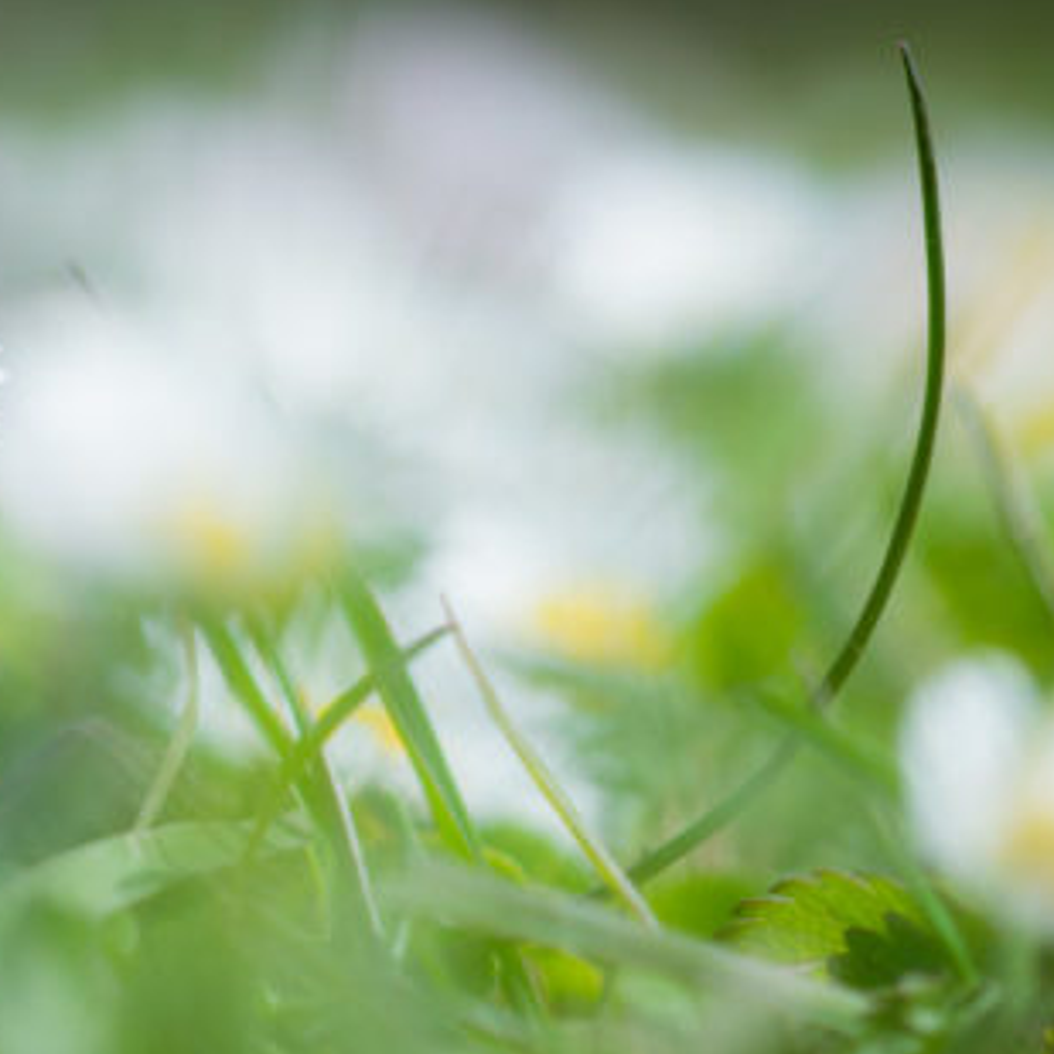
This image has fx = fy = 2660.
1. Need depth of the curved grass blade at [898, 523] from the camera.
12.8 centimeters
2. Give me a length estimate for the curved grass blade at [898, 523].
4.1 centimeters
